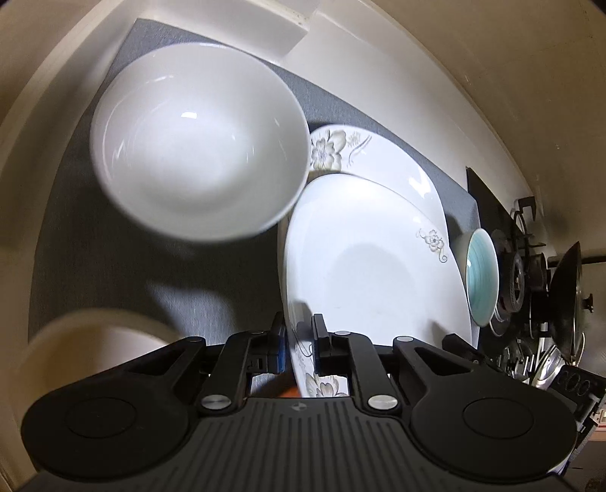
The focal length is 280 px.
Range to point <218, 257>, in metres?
0.177
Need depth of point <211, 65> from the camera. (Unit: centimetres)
12.8
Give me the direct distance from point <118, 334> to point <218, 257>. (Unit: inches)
3.4
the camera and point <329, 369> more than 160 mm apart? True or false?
False
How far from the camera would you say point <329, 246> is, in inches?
7.4
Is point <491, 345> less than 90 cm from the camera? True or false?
True
